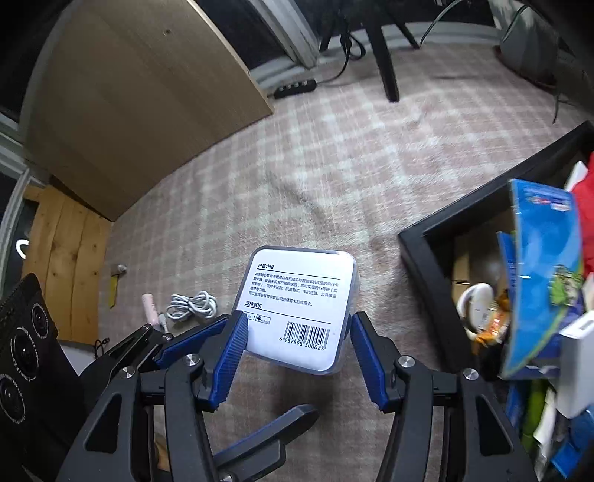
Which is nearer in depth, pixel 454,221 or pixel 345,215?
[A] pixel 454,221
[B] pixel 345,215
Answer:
[A] pixel 454,221
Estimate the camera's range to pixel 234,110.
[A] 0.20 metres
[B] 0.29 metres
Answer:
[B] 0.29 metres
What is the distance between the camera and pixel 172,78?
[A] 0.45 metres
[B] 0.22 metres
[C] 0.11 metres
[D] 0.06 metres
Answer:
[B] 0.22 metres
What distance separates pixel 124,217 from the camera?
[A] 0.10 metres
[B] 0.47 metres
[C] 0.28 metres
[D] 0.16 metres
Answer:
[B] 0.47 metres
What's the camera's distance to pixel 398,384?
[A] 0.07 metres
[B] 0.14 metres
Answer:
[A] 0.07 metres
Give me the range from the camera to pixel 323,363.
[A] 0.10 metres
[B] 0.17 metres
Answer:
[A] 0.10 metres
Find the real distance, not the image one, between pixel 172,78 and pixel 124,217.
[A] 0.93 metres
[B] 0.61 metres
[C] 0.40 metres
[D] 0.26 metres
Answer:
[C] 0.40 metres
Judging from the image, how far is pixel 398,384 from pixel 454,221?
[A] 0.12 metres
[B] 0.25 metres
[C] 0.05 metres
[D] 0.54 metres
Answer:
[A] 0.12 metres
